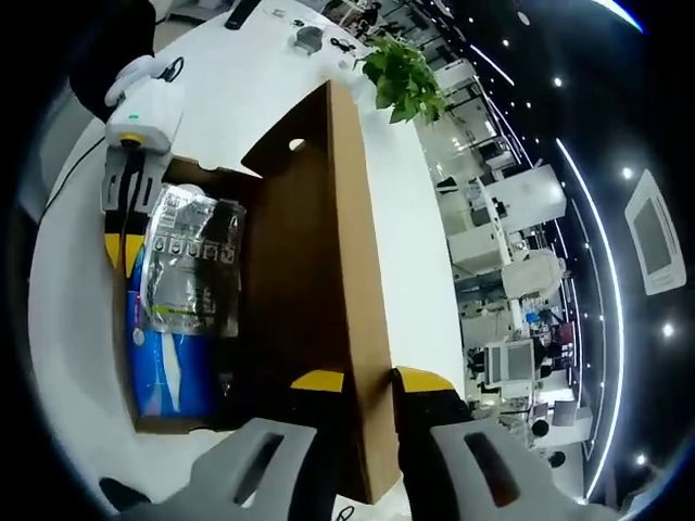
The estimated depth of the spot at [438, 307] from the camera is 28.4 in.
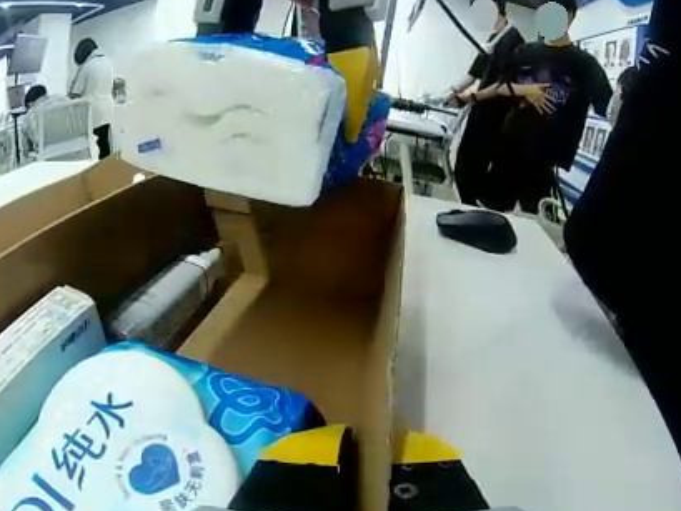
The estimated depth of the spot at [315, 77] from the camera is 4.1 in.
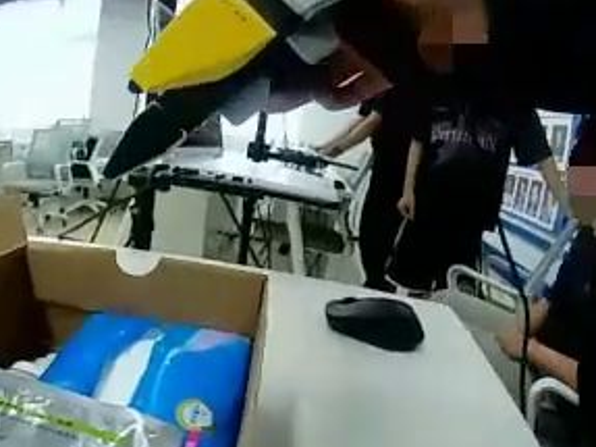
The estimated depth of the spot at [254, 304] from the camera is 9.4 in.
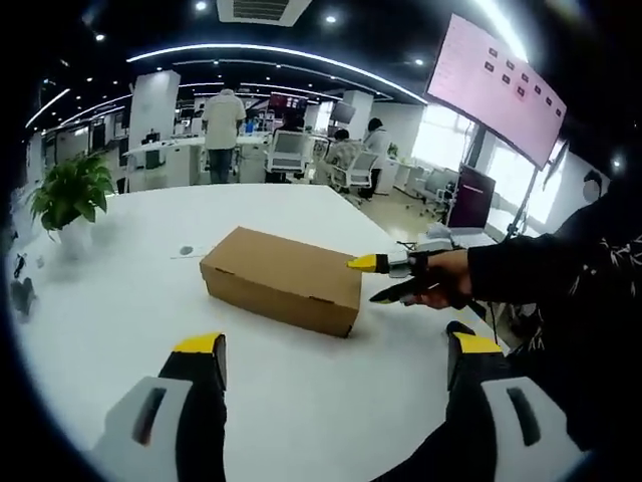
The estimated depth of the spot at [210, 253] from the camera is 14.0 in.
